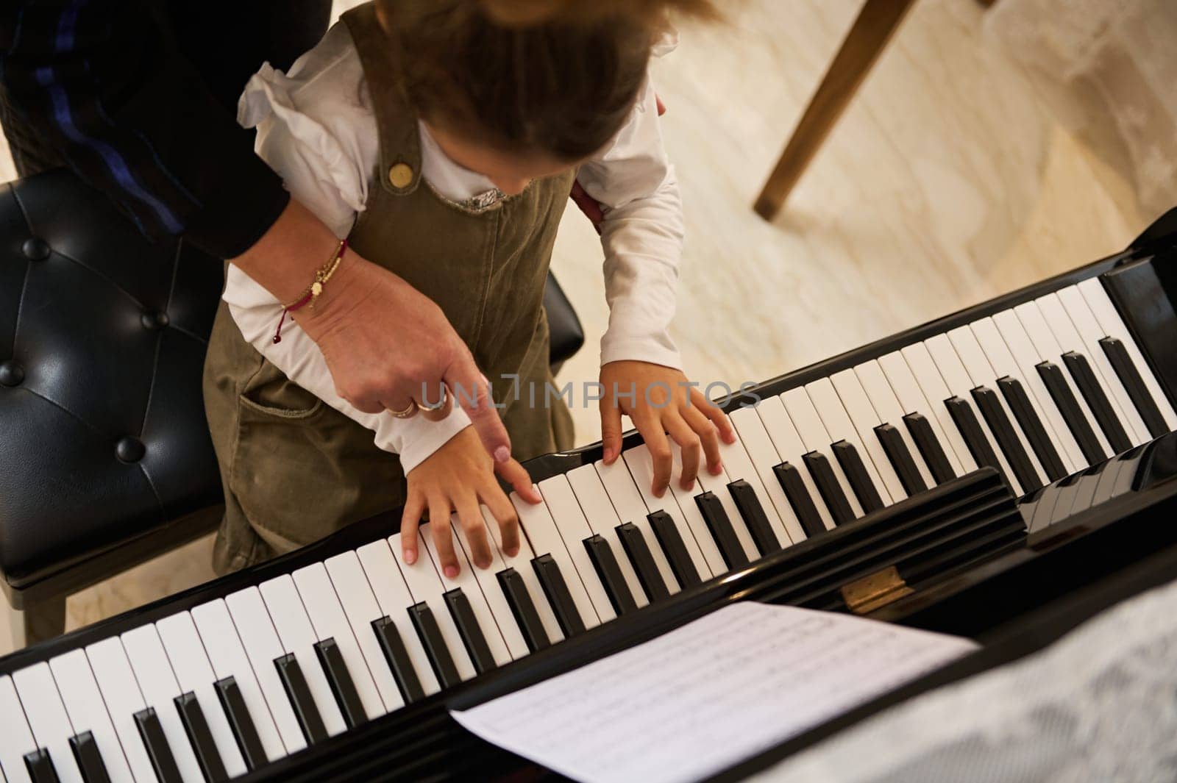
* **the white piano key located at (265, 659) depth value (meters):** 0.784
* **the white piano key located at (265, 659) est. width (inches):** 1.0
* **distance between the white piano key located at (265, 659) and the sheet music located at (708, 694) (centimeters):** 30.5
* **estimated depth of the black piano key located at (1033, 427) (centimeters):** 91.0
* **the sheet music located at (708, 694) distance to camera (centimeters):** 64.9
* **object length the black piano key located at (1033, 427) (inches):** 3.4
